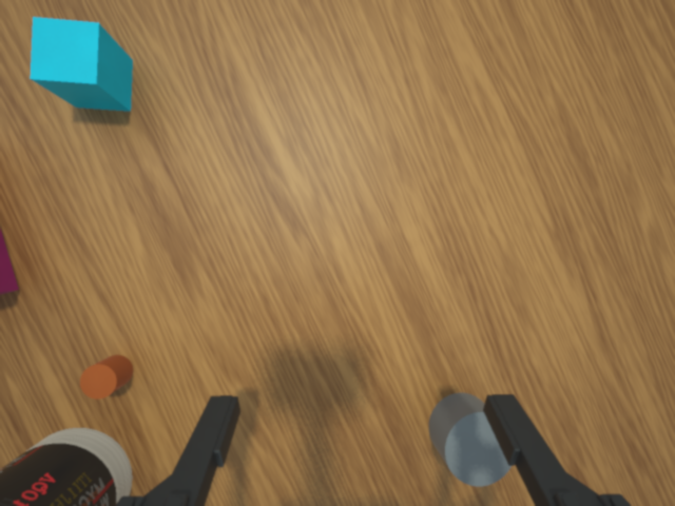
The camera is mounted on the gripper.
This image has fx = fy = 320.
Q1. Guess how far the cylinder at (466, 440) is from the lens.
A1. Around 17.6 centimetres

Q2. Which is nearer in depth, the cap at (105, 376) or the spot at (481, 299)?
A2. The cap at (105, 376)

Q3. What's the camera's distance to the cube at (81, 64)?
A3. Around 15.5 centimetres

